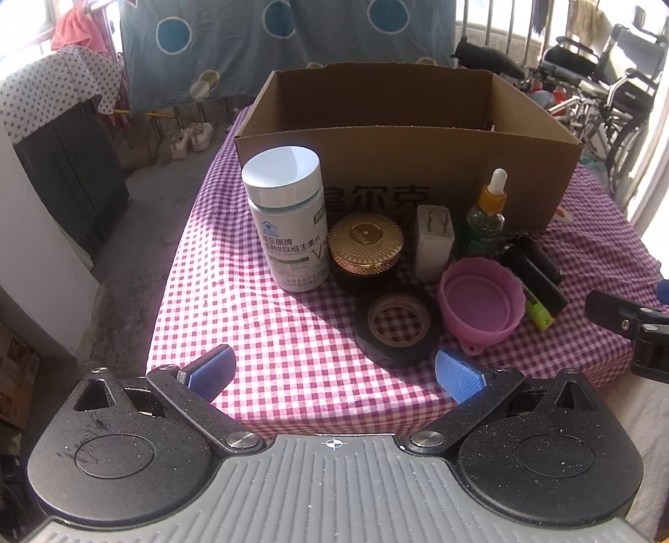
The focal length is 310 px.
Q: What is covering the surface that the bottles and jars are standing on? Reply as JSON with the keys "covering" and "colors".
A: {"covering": "checked cloth", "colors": ["purple-pink", "white"]}
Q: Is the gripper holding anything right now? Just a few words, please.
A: No, nothing is held
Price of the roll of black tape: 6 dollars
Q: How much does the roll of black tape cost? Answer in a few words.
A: 6 dollars
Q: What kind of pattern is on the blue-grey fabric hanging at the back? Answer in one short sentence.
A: It has a pattern of large round dots, some of them blue with pale outlines.
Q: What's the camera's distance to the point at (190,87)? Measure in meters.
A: 1.248
